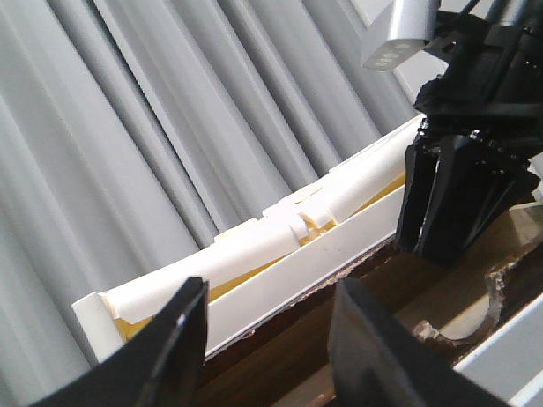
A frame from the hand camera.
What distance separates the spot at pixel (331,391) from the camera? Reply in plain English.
From where the picture was taken, the spot at pixel (331,391) is about 0.193m away.
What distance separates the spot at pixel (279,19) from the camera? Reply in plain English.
From where the picture was taken, the spot at pixel (279,19) is about 0.978m away.
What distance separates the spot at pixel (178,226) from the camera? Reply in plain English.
From where the picture was taken, the spot at pixel (178,226) is about 0.818m away.
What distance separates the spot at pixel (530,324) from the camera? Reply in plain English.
From where the picture was taken, the spot at pixel (530,324) is about 0.210m away.
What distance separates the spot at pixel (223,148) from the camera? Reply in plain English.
From where the picture was taken, the spot at pixel (223,148) is about 0.871m away.
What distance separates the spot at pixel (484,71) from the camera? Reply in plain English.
From where the picture was taken, the spot at pixel (484,71) is about 0.249m away.
